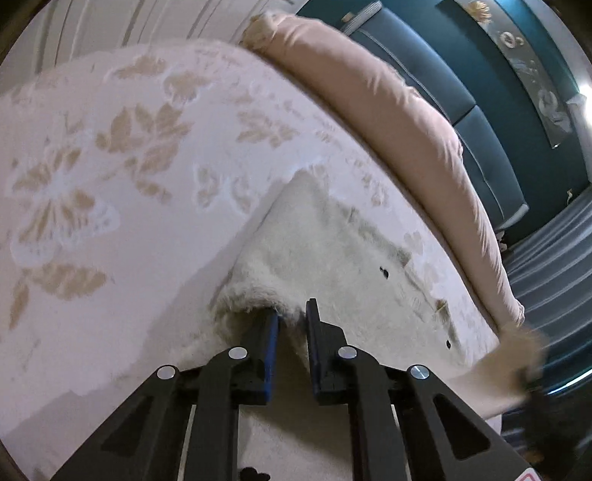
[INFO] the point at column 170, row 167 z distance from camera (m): 0.169
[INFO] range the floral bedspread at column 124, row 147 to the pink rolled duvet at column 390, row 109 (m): 0.579
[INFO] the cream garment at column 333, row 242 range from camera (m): 0.247
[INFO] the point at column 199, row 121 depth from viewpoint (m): 0.214
